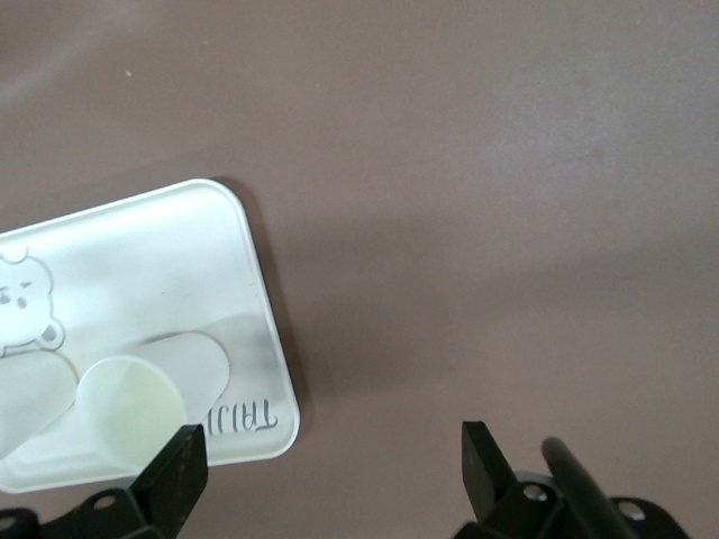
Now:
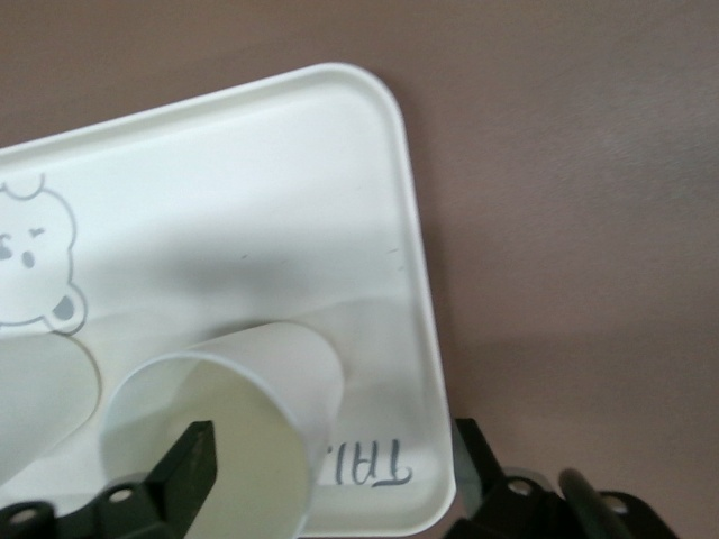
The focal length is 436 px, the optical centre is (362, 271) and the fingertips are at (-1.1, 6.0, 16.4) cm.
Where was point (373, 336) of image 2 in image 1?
[244, 336]
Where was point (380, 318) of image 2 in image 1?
[247, 325]
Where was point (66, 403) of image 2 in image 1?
[56, 395]
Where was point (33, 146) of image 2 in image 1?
[21, 231]
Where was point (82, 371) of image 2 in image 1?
[65, 373]
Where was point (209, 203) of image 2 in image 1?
[136, 262]
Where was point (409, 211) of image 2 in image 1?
[254, 262]
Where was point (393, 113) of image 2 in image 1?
[236, 205]
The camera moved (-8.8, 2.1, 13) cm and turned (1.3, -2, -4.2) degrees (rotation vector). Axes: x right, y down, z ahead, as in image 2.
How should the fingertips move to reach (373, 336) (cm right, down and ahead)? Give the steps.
Same point in image 1: (244, 336)
Lens distortion: small
Corrected for the turn = (244, 336) rotated by (-1.3, 2, 4.2) degrees = (255, 337)
Parallax in x = 255 − 373 = -118 px
Pixels from centre = 255 − 362 = -107 px
Depth = (focal length × move right − pixels from centre × move ahead) ÷ parallax = (436 × (-8.8) − (-107) × 13) ÷ (-118) = (-3836.8 − (-1391)) ÷ (-118) = -2445.8 ÷ (-118) = 20.7 cm
Right of the camera = (x − centre x) × depth ÷ focal length = (373 − 362) × 20.7 ÷ 436 = 0.5 cm
Down from the camera = (y − centre y) × depth ÷ focal length = (336 − 271) × 20.7 ÷ 436 = 3.1 cm
Offset = (right, down, depth) − fingertips = (0.5, 3.1, 20.7) − (-1.1, 6.0, 16.4) = (1.6, -2.9, 4.3) cm
Would the fingertips close on that exact spot? no
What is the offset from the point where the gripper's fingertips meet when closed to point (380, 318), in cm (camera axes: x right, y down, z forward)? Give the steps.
Same point in image 1: (247, 325)
Lens distortion: small
Corrected for the turn = (247, 325) rotated by (-1.3, 2, 4.2) degrees = (259, 327)
Parallax in x = 259 − 380 = -121 px
Pixels from centre = 259 − 362 = -103 px
Depth = (focal length × move right − pixels from centre × move ahead) ÷ parallax = (436 × (-8.8) − (-103) × 13) ÷ (-121) = (-3836.8 − (-1339)) ÷ (-121) = -2497.8 ÷ (-121) = 20.6 cm
Right of the camera = (x − centre x) × depth ÷ focal length = (380 − 362) × 20.6 ÷ 436 = 0.9 cm
Down from the camera = (y − centre y) × depth ÷ focal length = (318 − 271) × 20.6 ÷ 436 = 2.2 cm
Offset = (right, down, depth) − fingertips = (0.9, 2.2, 20.6) − (-1.1, 6.0, 16.4) = (2.0, -3.8, 4.2) cm
Would the fingertips close on that exact spot? no
